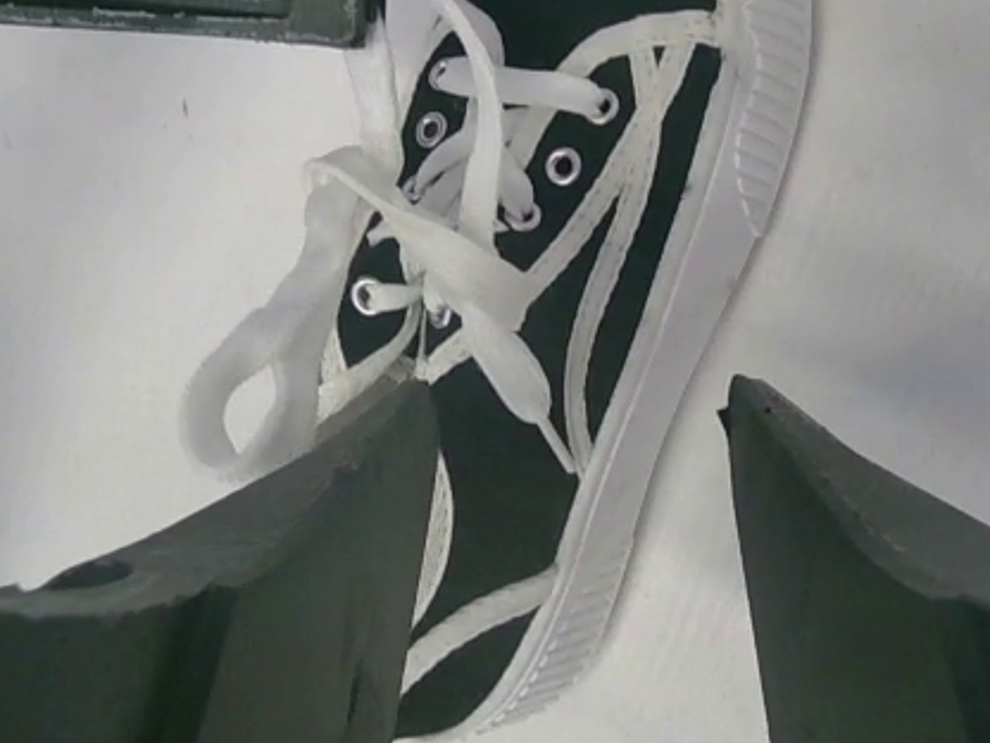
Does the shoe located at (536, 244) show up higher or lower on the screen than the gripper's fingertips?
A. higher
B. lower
A
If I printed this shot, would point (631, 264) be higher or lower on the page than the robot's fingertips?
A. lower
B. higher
B
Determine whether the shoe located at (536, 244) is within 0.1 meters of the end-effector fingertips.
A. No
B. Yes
B
